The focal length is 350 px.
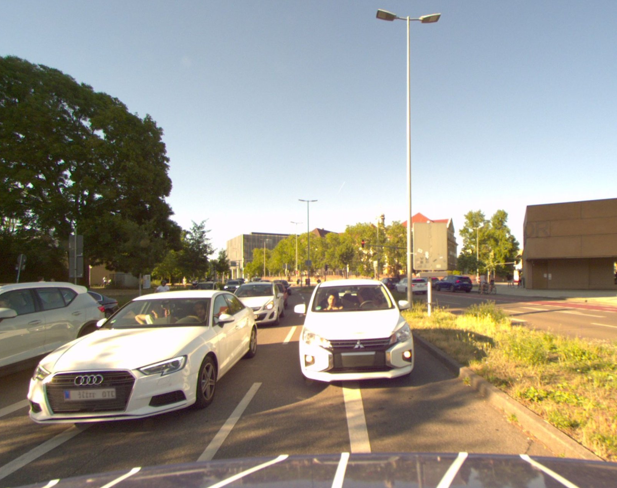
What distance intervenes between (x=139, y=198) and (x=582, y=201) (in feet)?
121

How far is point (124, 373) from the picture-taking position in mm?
3688

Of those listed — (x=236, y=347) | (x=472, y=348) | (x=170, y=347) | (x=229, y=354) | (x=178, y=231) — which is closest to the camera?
(x=170, y=347)

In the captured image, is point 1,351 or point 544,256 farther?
point 544,256

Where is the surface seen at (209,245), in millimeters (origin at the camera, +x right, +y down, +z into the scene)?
(-9463, 344, 35807)

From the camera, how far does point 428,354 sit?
6.34 metres

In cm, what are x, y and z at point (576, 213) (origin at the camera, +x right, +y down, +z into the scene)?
(2247, -257, 2714)

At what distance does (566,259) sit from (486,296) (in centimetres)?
1165

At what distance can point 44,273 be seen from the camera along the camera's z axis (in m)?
38.5

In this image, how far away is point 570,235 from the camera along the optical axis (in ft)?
89.4

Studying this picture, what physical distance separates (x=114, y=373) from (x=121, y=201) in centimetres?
2984

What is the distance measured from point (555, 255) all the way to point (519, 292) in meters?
4.30

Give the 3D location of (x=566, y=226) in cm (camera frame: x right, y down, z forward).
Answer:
(2189, -153, 2743)

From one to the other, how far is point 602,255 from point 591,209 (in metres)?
3.89

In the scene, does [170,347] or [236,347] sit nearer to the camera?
[170,347]

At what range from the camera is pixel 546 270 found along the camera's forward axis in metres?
30.8

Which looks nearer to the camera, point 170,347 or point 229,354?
point 170,347

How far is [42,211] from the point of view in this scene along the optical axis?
1240 inches

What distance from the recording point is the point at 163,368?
3.81 meters

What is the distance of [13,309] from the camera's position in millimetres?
6313

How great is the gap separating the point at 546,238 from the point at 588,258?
4.90 meters

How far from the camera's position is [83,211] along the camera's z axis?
95.4ft

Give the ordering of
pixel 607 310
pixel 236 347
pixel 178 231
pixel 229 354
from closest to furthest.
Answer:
pixel 229 354 → pixel 236 347 → pixel 607 310 → pixel 178 231
